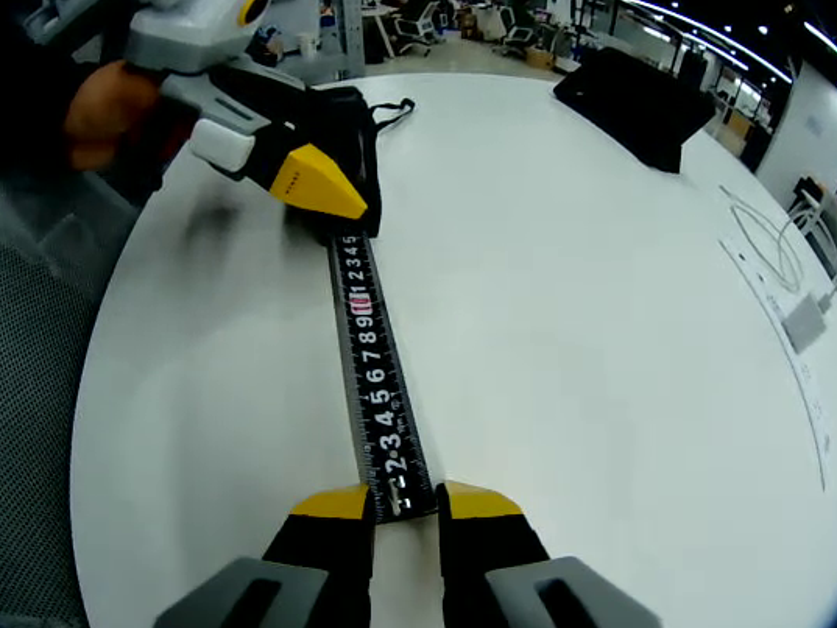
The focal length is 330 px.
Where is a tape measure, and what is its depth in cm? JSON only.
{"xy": [385, 433], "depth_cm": 12.5}
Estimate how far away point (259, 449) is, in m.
0.13
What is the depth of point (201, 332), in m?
0.17
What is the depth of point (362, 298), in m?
0.16
